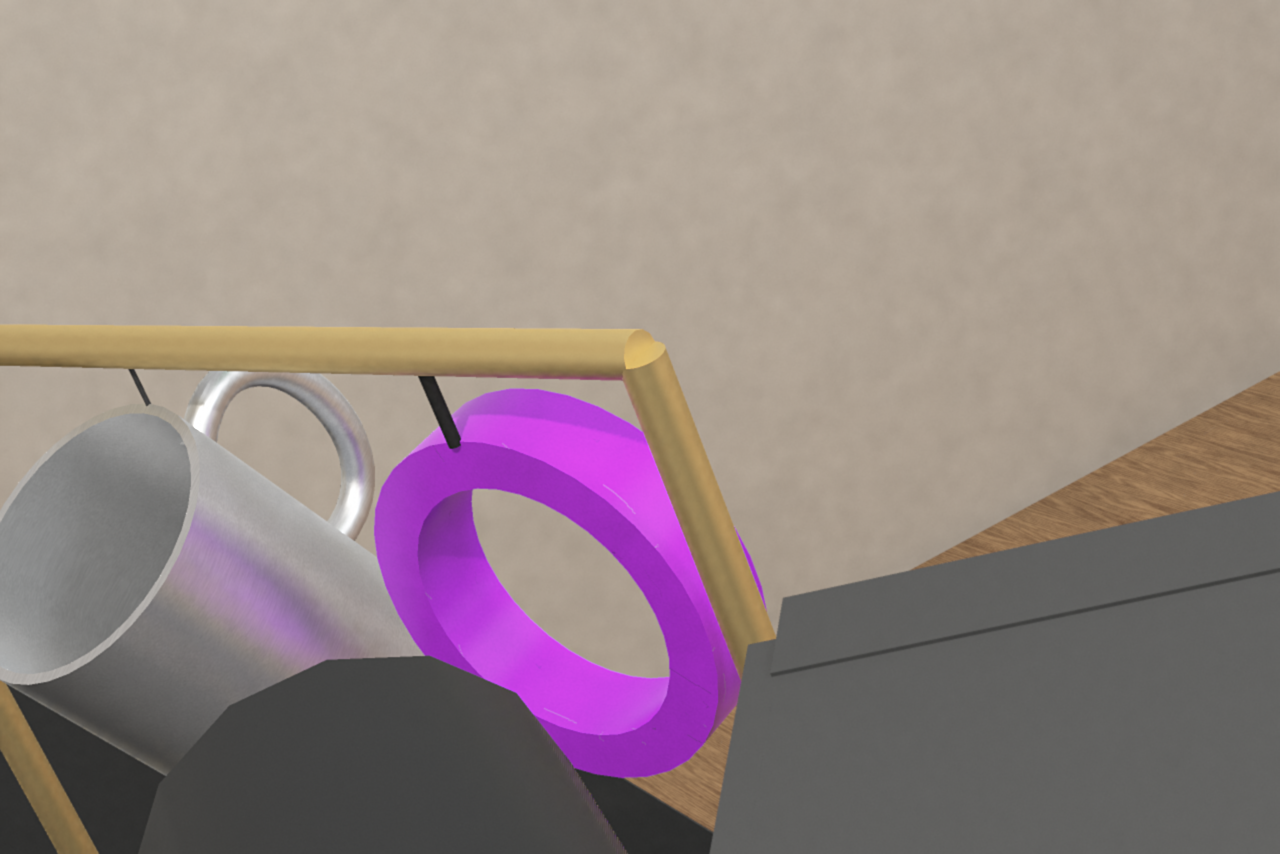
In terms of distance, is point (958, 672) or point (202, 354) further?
point (202, 354)

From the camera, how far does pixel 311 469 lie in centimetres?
272.6

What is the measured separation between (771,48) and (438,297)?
440 mm

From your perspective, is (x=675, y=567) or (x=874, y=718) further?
(x=675, y=567)

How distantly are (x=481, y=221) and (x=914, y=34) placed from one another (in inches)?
20.39

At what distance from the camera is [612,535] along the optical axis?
623 mm

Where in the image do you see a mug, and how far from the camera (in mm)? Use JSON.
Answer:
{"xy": [218, 585], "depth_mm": 672}

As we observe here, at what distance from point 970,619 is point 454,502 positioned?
40.6cm

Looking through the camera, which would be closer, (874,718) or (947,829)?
(947,829)

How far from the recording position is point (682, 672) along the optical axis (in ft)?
2.091

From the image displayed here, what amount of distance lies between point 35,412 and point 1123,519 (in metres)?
1.214

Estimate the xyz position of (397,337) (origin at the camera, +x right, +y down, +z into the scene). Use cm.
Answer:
(-5.8, -2.1, 62.2)

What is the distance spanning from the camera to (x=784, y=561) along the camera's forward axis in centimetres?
297.2

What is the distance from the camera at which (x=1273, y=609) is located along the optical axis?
262 millimetres

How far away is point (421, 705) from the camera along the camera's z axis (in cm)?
42.0

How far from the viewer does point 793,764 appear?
0.877 ft

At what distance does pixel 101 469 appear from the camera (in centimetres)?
72.6

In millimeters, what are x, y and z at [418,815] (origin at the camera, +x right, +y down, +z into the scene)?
(-32, 57, 384)
